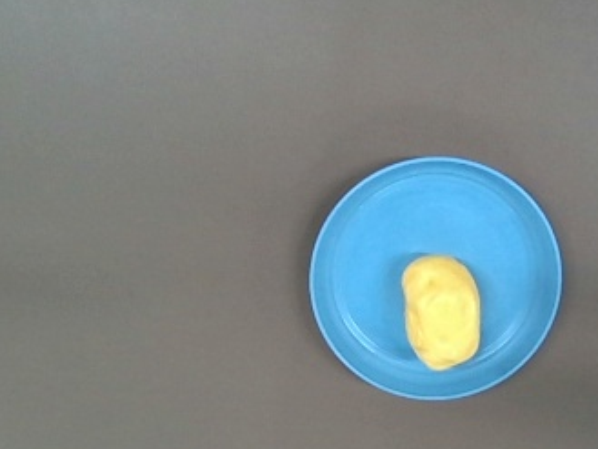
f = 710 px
the potato near x=440, y=309, width
Answer:
57mm
How far away from the viewer does the plate near x=357, y=240 sit?
Answer:
557mm
Measure the potato near x=440, y=309 for me, longest side.
Answer:
89mm
